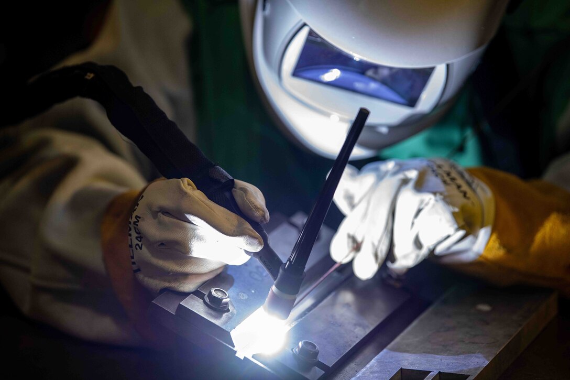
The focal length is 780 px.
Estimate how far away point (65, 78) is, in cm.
63.5
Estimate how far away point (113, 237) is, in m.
0.615
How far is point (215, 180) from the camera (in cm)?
55.7
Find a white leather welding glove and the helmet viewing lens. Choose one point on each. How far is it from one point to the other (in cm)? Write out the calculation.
White leather welding glove: at (410, 214), depth ≈ 62.5 cm
Helmet viewing lens: at (358, 73), depth ≈ 65.8 cm
Gap in the image plane ≈ 12.4 cm
Depth gap = 65.8 - 62.5 = 3.3 cm
Total distance = √(gap in the image plane² + depth gap²) = √(12.4² + 3.3²) = 12.8 cm
